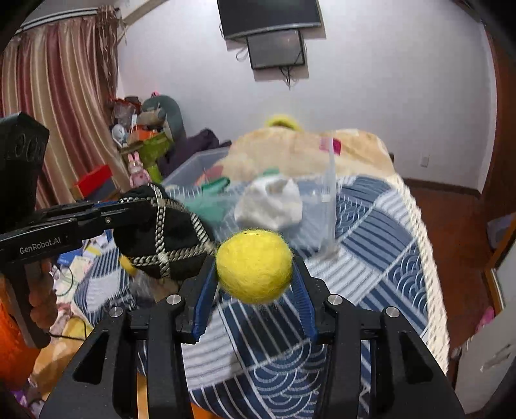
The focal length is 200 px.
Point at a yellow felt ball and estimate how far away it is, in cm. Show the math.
Position in the image: (253, 262)
Opposite edges: (216, 266), (292, 266)
Size in the image = 292 − 216 = 76 px
Physical size ≈ 3.9 cm
Distance = focal length × physical size ÷ size in the image = 200 × 3.9 ÷ 76 = 10.3 cm
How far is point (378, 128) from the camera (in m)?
1.173
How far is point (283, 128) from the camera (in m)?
0.801
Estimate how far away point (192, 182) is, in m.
0.348
